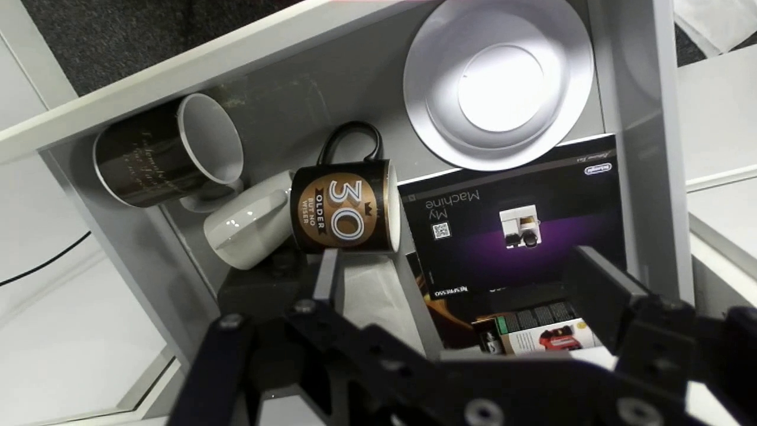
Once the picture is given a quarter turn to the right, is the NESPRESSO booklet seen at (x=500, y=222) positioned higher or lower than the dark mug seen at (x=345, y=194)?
lower
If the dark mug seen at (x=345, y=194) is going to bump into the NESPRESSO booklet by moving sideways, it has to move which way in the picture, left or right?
right
